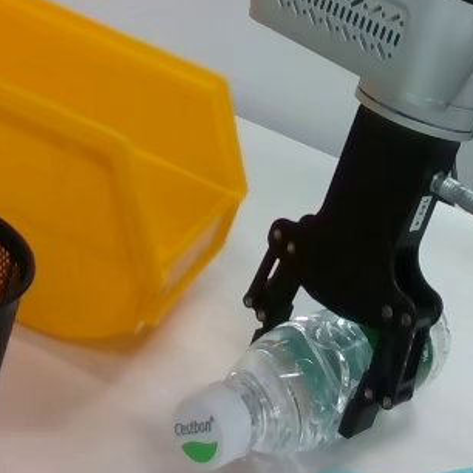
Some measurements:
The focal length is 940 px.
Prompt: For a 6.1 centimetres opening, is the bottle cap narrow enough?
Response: yes

